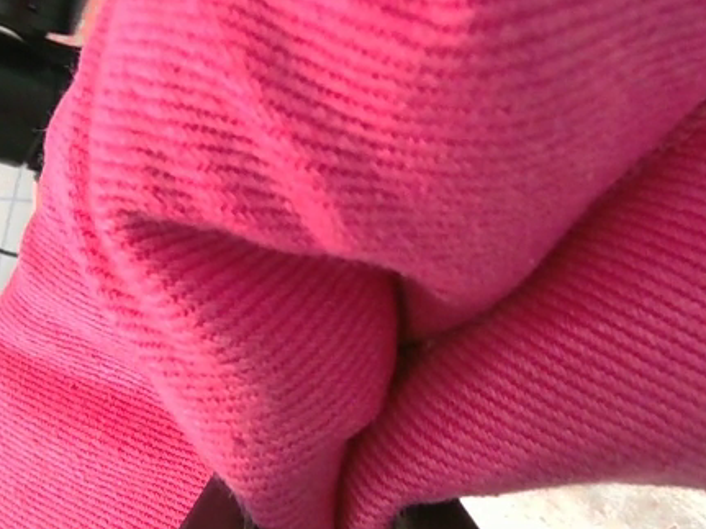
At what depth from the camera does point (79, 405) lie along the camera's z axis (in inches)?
3.98

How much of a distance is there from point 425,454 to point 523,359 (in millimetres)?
13

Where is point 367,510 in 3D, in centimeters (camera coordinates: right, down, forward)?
(0.1, 2.5, 6.8)

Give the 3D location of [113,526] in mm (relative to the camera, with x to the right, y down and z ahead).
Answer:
(-36, 39, 96)

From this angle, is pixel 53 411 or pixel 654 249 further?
pixel 53 411

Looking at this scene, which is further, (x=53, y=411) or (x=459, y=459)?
(x=53, y=411)

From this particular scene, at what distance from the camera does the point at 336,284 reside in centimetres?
6.3

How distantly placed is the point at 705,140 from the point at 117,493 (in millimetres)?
89

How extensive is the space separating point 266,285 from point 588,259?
3.1 centimetres

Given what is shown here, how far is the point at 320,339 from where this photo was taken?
62 mm

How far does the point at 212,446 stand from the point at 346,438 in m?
0.014

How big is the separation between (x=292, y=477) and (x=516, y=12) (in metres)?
0.047

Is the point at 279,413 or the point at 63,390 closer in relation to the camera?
the point at 279,413

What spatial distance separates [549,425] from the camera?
0.064 metres

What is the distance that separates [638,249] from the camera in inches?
2.47

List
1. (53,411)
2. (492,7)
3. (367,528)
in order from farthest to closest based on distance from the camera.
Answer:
(53,411), (367,528), (492,7)

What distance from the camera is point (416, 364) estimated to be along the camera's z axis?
6.9 cm

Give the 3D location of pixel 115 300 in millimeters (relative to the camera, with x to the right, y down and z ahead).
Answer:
(-23, 3, 61)

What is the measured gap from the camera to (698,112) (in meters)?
0.062

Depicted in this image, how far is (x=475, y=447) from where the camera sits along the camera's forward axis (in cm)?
6.5

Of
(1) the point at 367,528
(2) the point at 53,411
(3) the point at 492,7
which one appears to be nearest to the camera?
(3) the point at 492,7

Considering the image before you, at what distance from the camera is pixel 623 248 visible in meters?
0.063
